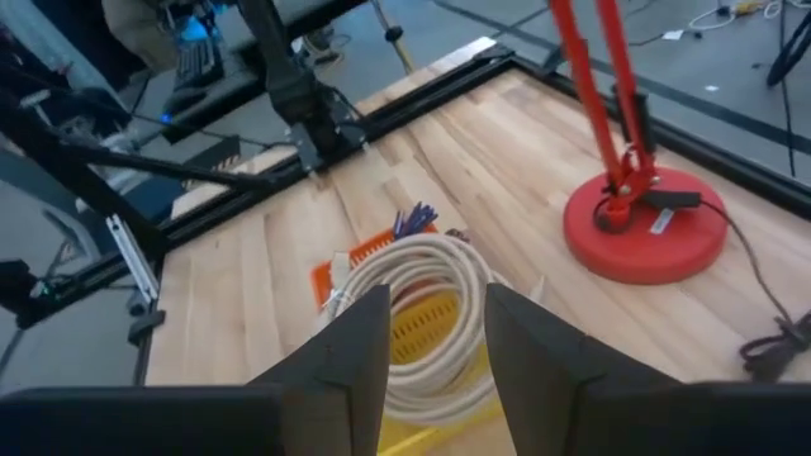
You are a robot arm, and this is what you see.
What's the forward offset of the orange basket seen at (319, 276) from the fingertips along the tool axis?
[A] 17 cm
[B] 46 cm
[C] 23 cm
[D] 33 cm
[D]
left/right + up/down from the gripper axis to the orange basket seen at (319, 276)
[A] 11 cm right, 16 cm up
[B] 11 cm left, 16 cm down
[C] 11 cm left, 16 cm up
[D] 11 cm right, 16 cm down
[B]
